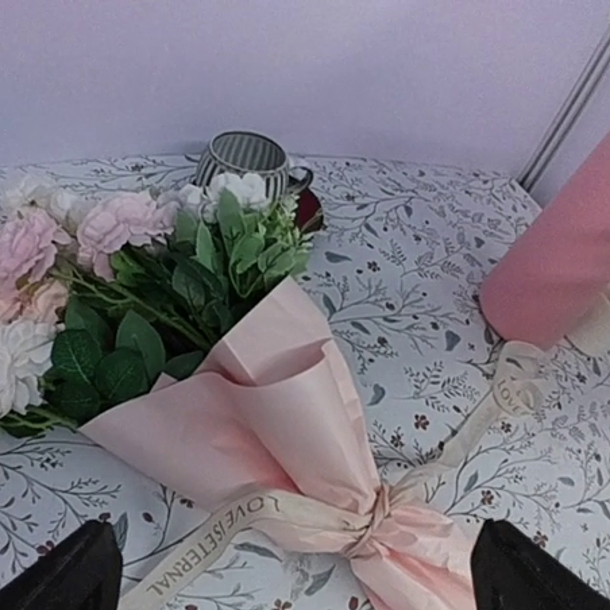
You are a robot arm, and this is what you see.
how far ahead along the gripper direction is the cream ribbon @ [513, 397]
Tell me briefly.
30.6 cm ahead.
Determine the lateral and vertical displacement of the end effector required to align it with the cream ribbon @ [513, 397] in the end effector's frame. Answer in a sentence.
Go 23.0 cm to the right and 18.1 cm down.
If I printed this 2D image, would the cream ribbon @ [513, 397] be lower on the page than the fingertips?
No.
